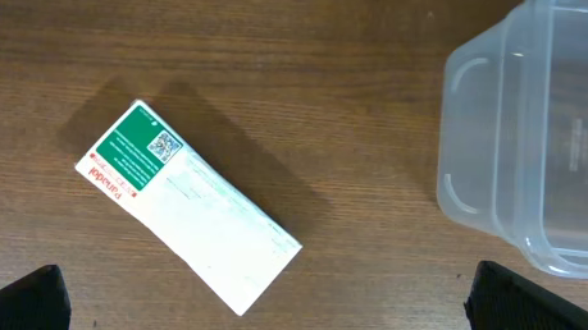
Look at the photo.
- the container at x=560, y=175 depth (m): 0.271
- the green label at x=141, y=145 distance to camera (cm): 22.3
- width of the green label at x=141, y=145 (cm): 3.3
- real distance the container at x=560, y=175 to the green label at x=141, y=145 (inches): 10.4
